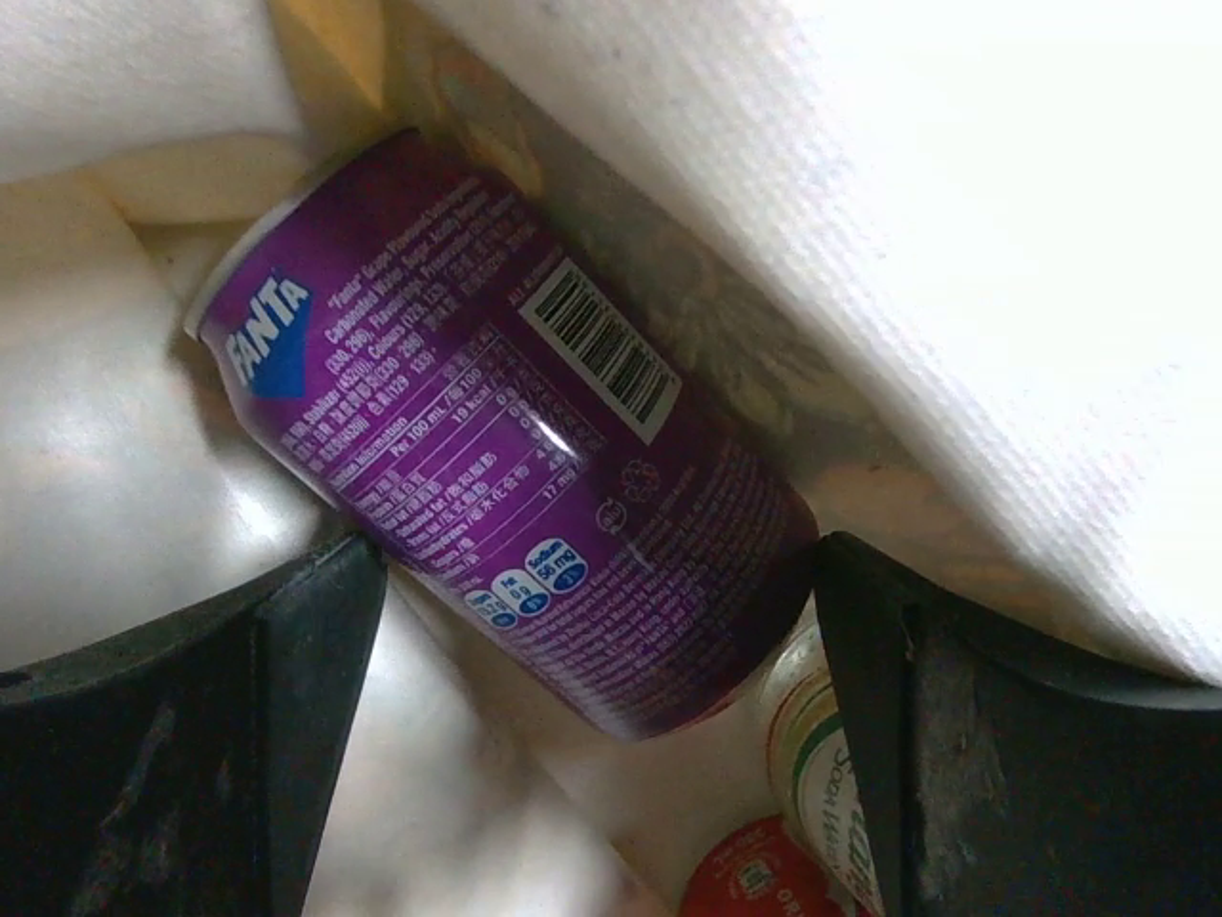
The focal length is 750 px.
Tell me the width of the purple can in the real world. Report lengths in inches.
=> around 2 in
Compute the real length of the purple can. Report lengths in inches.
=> around 4 in
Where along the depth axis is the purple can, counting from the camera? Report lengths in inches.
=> around 4 in
